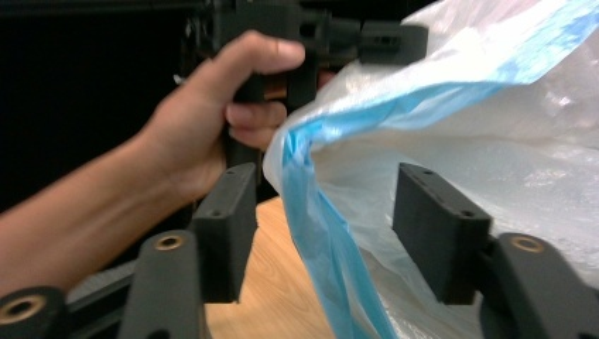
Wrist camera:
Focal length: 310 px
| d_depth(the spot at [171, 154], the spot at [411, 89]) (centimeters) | 3.2 |
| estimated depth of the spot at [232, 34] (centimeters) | 16.4 |
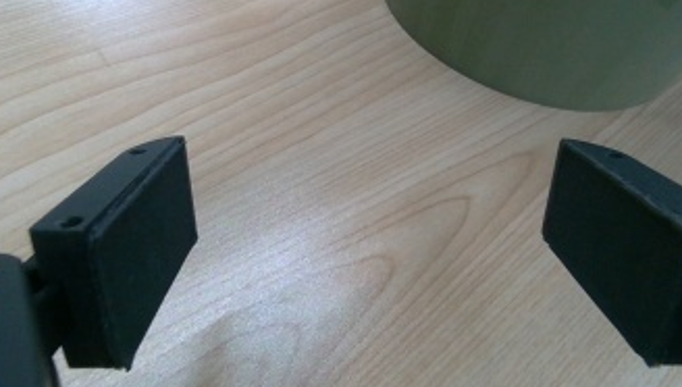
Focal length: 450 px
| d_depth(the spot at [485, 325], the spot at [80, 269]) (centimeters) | 7.2 |
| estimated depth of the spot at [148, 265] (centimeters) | 8.2 |
